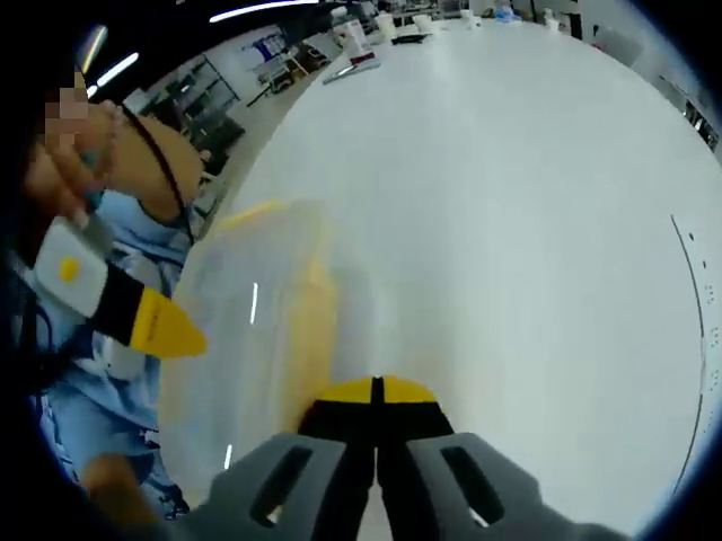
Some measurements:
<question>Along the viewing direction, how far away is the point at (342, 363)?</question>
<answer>5.5 in</answer>
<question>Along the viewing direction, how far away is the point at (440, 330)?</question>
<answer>5.4 in</answer>
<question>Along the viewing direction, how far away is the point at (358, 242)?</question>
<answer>7.0 in</answer>
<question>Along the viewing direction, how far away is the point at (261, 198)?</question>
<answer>9.3 in</answer>
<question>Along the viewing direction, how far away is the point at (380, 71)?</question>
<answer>15.2 in</answer>
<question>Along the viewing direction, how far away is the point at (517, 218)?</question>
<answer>6.3 in</answer>
